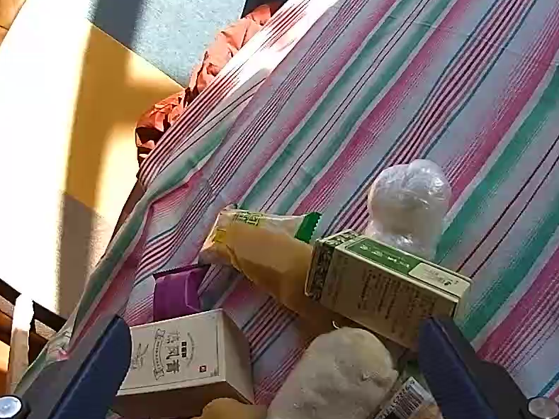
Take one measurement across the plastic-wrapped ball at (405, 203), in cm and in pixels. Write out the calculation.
Physical span: about 4.1 cm
Edge pixels: (367, 193), (445, 214)
Span in the image = sqrt((445 - 367)^2 + (214 - 193)^2) = 81 px
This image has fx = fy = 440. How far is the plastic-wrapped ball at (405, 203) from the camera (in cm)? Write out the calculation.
Depth = focal length * physical span / span in the image = 440 * 4.1 / 81 = 22.3 cm
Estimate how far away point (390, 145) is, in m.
0.289
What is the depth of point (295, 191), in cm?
33.9
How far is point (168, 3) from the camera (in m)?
0.856
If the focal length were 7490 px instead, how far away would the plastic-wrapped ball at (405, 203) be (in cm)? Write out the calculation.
Depth = focal length * physical span / span in the image = 7490 * 4.1 / 81 = 379.1 cm
